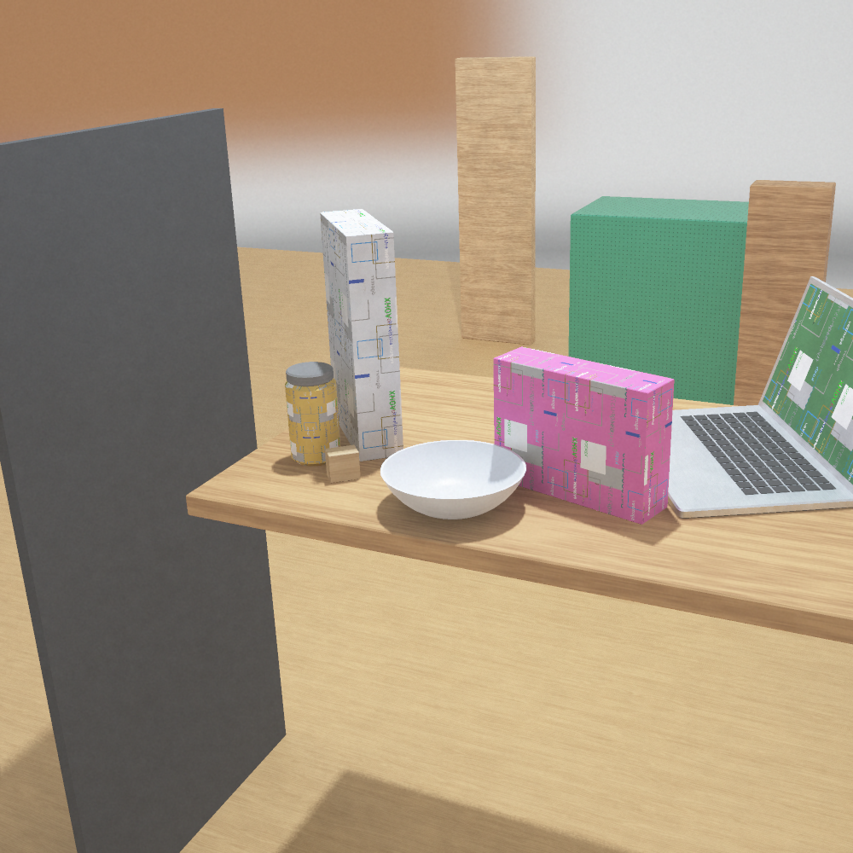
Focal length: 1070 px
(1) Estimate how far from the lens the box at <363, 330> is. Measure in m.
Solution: 1.37 m
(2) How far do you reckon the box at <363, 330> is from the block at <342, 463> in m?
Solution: 0.17 m
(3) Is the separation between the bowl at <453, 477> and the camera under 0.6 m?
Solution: Nope
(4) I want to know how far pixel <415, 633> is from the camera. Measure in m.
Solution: 2.61 m
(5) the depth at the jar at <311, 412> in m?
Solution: 1.39 m
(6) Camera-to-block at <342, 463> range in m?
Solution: 1.37 m
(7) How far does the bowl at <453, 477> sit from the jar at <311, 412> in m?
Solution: 0.21 m
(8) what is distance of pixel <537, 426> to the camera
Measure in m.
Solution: 1.30 m
